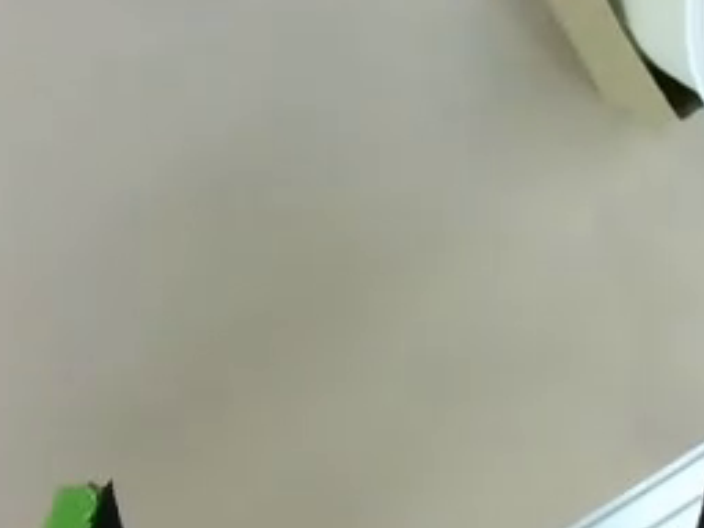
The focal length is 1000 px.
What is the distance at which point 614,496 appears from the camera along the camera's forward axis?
48.9cm

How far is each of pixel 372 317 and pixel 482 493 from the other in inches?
4.28

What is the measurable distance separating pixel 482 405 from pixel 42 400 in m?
0.208

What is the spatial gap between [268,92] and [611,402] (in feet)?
0.729

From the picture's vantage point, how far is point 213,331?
0.449m

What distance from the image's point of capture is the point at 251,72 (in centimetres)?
41.9

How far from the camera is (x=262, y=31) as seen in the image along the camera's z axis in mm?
415

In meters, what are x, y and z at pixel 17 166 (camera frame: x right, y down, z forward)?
(-0.147, -0.043, 0.423)

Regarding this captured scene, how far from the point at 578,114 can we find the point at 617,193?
42mm

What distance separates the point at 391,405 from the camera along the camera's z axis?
1.528 feet

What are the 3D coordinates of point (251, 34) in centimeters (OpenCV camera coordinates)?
(-4.3, -9.7, 41.5)

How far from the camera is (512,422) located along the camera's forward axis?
1.551 feet

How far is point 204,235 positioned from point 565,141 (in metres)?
0.166

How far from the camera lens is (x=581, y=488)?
0.487 meters

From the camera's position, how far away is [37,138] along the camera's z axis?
0.420 metres

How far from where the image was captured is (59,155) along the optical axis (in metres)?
0.423

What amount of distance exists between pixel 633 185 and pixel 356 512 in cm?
20.6

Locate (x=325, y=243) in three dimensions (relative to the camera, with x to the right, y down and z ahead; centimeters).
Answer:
(-1.2, -0.9, 44.2)
